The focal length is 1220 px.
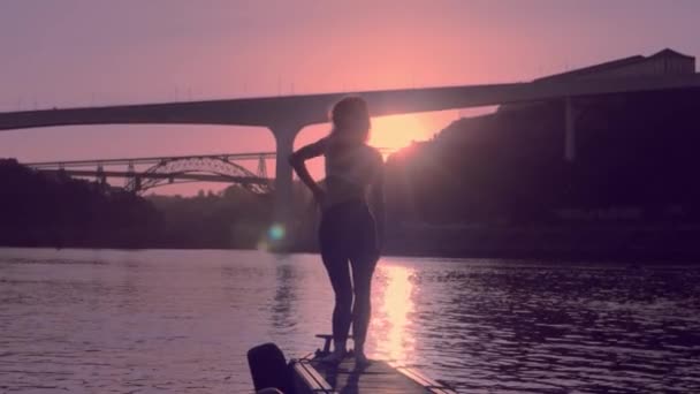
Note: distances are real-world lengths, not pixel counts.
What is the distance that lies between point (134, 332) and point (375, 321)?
6.93 metres

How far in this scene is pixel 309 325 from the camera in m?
26.1

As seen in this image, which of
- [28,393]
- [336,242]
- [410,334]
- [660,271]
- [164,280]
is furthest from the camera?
[660,271]

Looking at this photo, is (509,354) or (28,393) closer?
(28,393)

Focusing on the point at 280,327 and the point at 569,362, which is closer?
the point at 569,362

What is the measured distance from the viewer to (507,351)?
66.8 ft

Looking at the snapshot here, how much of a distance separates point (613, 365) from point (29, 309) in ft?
52.0

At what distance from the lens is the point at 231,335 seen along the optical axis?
2314cm

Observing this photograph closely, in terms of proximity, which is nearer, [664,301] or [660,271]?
[664,301]

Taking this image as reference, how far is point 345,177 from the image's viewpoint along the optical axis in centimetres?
1173

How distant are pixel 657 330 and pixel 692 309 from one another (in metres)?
7.96

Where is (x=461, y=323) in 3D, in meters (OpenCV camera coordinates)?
(2.48, 2.81, 27.30)

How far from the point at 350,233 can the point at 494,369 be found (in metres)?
6.74

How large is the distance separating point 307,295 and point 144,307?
8568mm

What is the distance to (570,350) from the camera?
20.9 metres

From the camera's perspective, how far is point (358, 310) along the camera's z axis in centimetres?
1212

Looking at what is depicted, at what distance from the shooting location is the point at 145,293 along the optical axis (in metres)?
37.5

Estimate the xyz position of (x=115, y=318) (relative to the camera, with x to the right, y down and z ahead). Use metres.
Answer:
(-5.12, 2.66, 26.73)

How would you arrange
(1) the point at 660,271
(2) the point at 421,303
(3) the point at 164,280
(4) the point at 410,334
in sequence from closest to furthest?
(4) the point at 410,334
(2) the point at 421,303
(3) the point at 164,280
(1) the point at 660,271

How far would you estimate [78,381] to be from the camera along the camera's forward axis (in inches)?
622

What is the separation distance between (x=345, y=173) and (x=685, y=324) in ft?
59.6

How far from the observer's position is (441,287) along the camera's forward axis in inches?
1786

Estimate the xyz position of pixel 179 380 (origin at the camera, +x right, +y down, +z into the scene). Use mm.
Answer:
(-2262, 2429, 16172)
